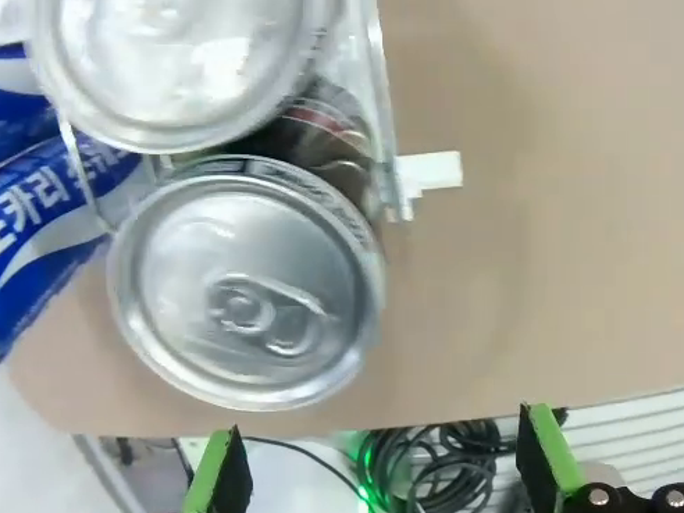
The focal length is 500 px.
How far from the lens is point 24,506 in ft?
3.98

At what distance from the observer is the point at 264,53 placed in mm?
77

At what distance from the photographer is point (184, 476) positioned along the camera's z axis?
1649 millimetres

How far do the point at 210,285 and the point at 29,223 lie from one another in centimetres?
8.7

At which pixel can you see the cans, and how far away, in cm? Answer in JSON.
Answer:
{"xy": [243, 294], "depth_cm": 9.5}

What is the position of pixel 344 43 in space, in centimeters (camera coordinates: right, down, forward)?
(0.0, -9.0, 20.0)

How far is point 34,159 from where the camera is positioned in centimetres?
16.0

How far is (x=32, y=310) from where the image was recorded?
139 mm

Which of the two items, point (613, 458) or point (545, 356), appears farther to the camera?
point (613, 458)

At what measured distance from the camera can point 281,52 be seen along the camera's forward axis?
3.04 inches

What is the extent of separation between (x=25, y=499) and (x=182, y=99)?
169.0cm

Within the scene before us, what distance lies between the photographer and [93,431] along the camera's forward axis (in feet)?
1.09

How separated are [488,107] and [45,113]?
19.1 cm

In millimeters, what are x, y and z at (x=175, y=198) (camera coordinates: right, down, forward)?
(-31, -11, 90)

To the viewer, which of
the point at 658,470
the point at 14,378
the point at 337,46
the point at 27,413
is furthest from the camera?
the point at 27,413

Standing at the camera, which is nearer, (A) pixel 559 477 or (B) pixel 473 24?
(A) pixel 559 477

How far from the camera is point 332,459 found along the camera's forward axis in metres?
0.48

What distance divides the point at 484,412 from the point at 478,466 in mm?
205
